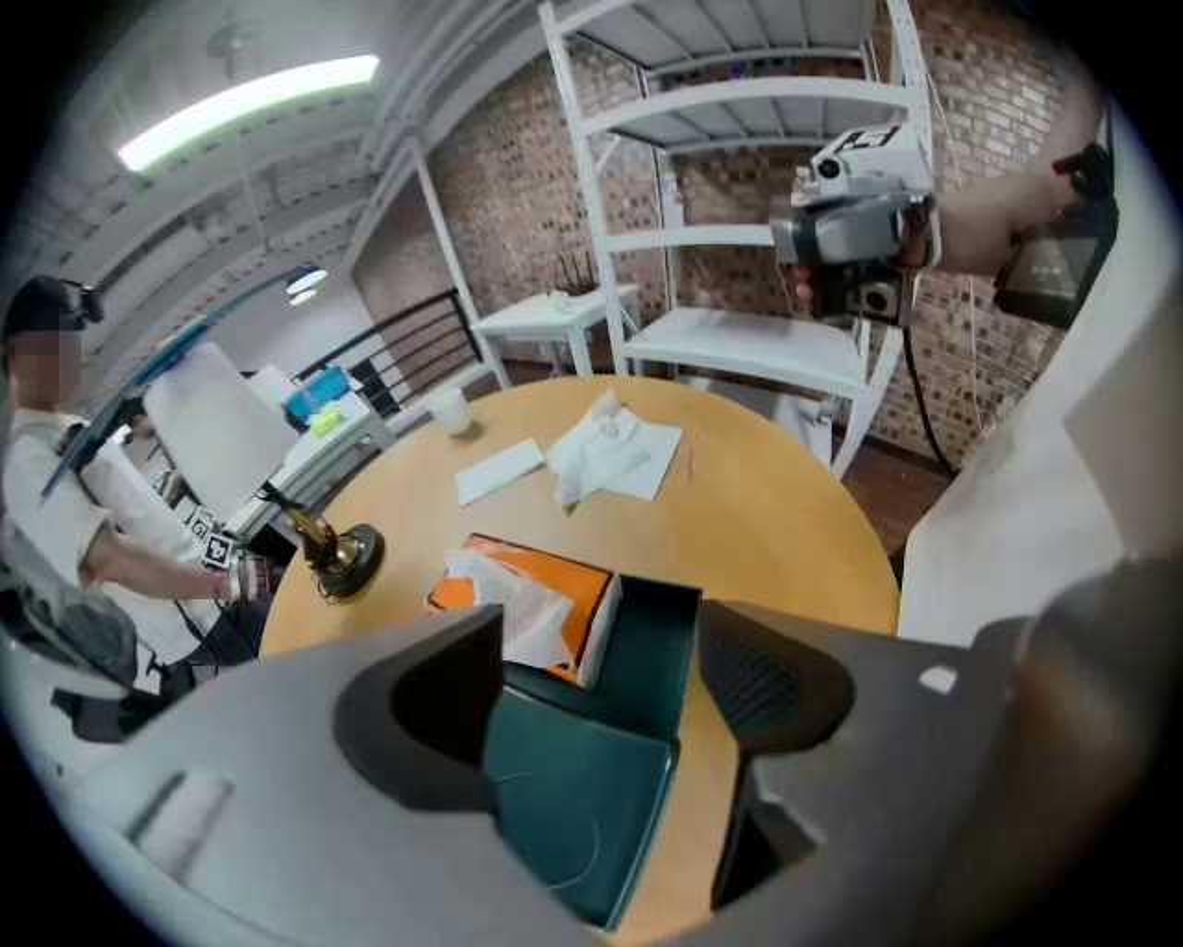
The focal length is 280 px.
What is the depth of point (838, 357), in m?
0.769
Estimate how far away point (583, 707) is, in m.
0.196
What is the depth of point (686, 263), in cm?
124.4
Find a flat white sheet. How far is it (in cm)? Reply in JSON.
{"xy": [501, 472], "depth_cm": 44.0}
